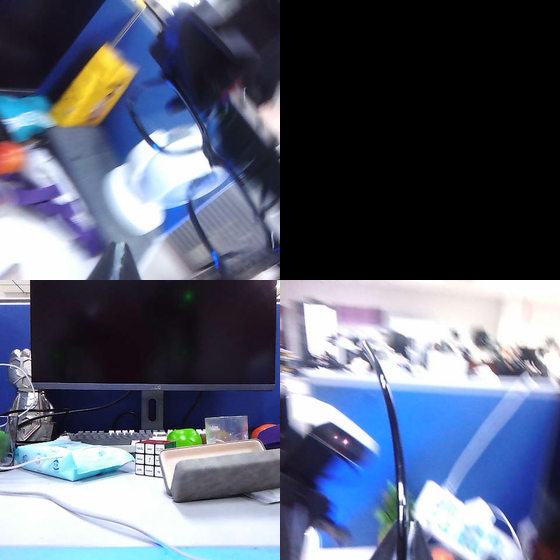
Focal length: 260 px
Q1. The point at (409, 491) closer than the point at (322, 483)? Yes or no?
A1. No

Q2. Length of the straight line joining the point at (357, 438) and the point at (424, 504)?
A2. 16.6 inches

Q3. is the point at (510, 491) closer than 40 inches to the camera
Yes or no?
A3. Yes

